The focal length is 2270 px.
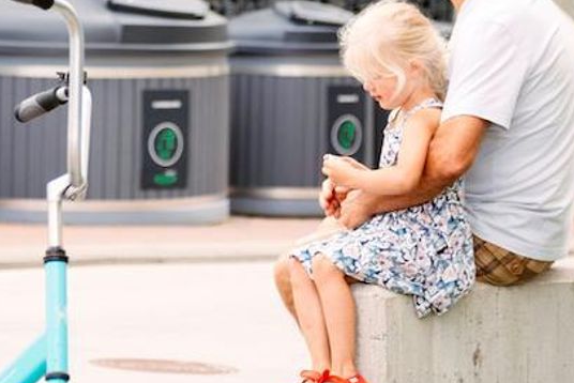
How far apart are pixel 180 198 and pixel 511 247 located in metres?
7.05

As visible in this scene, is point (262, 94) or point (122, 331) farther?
point (262, 94)

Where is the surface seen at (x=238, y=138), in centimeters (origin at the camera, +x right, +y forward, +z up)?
(-30, 1380, 32)

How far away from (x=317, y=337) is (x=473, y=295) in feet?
1.57

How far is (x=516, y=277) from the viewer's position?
608 cm

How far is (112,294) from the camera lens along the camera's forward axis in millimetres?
10352

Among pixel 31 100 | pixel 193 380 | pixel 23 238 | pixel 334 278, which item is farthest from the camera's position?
pixel 23 238

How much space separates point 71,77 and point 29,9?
8.47m

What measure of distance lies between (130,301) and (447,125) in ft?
15.3

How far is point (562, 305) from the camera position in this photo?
20.8 feet

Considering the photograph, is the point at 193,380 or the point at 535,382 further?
the point at 193,380

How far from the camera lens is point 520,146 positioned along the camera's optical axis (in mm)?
5921

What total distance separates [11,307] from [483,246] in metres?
4.19

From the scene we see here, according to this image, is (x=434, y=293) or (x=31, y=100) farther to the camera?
(x=434, y=293)

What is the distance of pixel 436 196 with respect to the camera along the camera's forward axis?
5800mm

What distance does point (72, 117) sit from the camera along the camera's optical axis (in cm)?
417

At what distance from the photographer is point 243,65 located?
1374 centimetres

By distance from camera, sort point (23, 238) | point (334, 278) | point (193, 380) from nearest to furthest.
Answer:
point (334, 278) < point (193, 380) < point (23, 238)

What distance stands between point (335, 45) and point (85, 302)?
390 centimetres

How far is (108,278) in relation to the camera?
35.6ft

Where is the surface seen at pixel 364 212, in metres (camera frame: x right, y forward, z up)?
(0.20, 5.78, -0.05)

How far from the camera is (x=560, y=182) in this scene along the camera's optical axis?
5979 mm

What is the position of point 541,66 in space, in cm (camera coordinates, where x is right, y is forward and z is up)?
(65, 588, 32)
